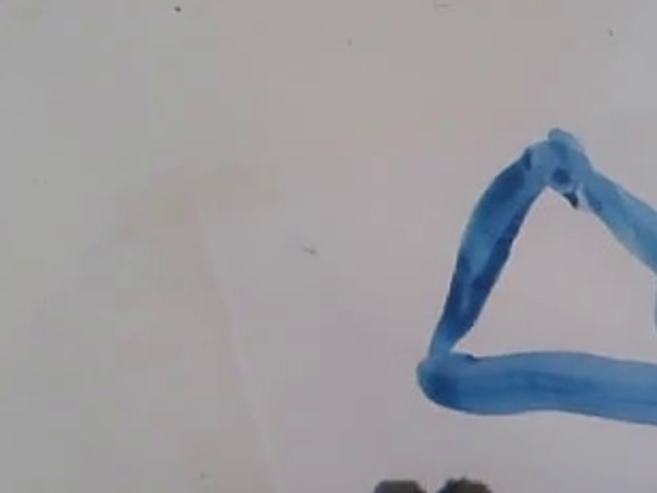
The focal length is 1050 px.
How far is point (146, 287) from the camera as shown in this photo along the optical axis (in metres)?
0.366

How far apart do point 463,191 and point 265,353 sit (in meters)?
0.103

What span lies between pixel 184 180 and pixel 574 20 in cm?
19.2

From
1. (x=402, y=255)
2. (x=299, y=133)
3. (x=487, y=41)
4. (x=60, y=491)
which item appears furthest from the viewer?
(x=487, y=41)

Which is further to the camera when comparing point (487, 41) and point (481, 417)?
point (487, 41)

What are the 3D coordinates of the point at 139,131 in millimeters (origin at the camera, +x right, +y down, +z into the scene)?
(-71, -44, 409)

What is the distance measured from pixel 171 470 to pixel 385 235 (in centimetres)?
11.5

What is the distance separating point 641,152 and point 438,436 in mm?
158

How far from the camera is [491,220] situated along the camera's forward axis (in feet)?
1.275

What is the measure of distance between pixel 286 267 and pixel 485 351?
0.076m

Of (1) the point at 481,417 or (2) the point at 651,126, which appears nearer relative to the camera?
(1) the point at 481,417

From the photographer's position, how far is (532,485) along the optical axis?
0.322 metres

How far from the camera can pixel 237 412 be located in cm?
33.7

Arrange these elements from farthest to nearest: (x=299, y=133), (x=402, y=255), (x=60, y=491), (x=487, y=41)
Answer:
(x=487, y=41), (x=299, y=133), (x=402, y=255), (x=60, y=491)

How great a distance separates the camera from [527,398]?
0.342 meters

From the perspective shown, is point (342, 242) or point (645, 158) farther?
point (645, 158)

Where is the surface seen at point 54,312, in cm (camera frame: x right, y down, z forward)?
(-9.1, 2.2, 35.9)

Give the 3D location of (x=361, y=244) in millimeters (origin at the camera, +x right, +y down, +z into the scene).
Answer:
(12, -1, 379)

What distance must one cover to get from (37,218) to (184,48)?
3.92 inches

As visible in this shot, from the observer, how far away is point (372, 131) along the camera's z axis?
1.358ft

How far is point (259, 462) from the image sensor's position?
326mm

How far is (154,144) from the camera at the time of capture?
0.405 metres

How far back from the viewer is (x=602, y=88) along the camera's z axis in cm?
43.7
